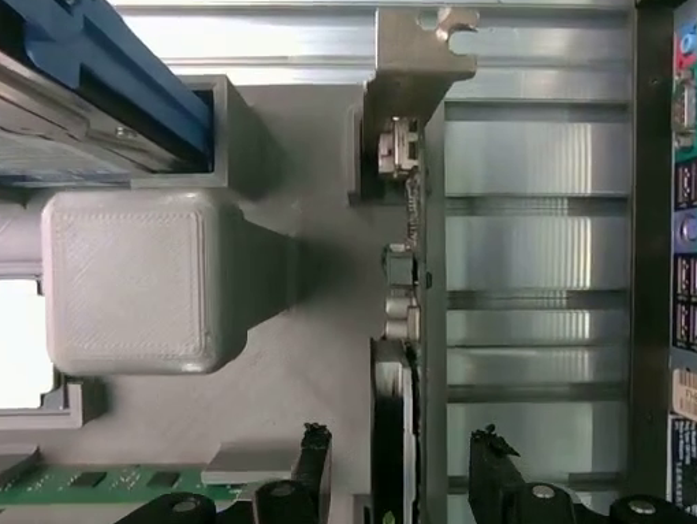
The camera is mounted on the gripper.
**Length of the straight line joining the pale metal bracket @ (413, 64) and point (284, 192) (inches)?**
Roughly 5.0 inches.

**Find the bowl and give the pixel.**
There isn't a bowl in this view.

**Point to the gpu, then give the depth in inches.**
(392, 372), 5.8 inches

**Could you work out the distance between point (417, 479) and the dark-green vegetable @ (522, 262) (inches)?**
There isn't a dark-green vegetable in this view.

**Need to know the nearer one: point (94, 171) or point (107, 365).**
It looks like point (107, 365) is nearer.

